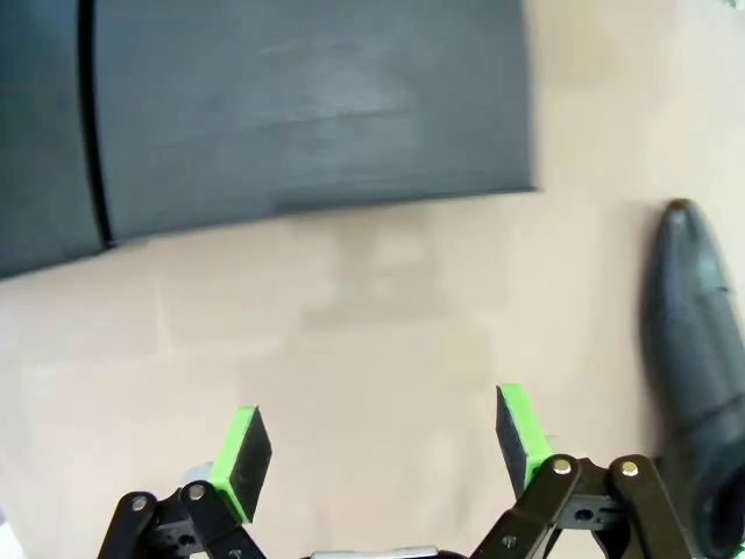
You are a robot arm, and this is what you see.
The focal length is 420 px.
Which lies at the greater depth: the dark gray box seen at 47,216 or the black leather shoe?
black leather shoe
